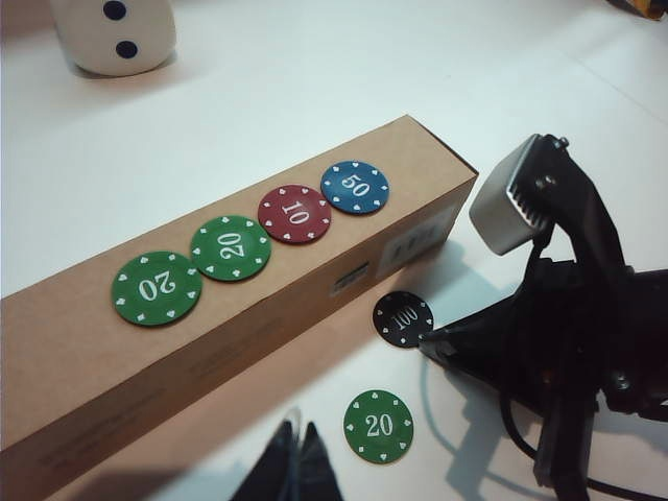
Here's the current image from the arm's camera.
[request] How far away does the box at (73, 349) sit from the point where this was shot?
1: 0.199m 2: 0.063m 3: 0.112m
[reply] 1: 0.199m
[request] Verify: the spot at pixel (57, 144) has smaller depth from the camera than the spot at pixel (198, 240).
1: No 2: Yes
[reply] 1: No
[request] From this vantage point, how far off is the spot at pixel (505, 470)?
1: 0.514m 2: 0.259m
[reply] 2: 0.259m
